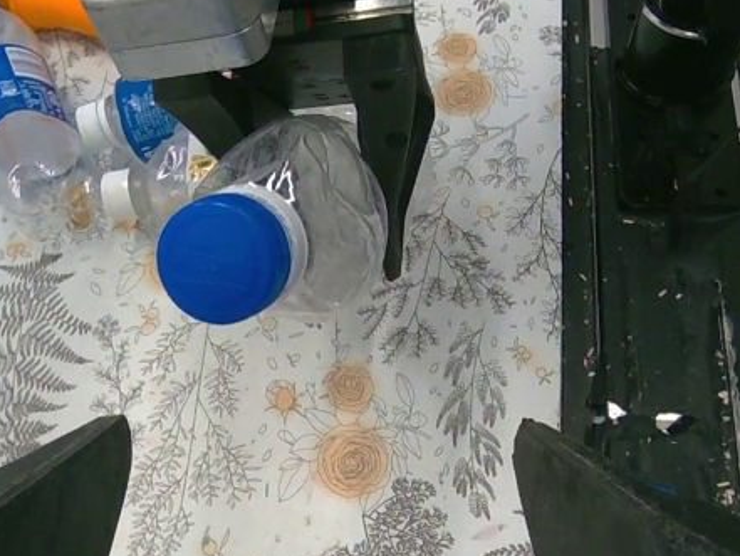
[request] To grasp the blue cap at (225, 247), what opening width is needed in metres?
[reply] 0.031 m
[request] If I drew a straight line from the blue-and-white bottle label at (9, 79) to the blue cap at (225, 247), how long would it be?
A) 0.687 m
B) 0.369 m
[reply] B
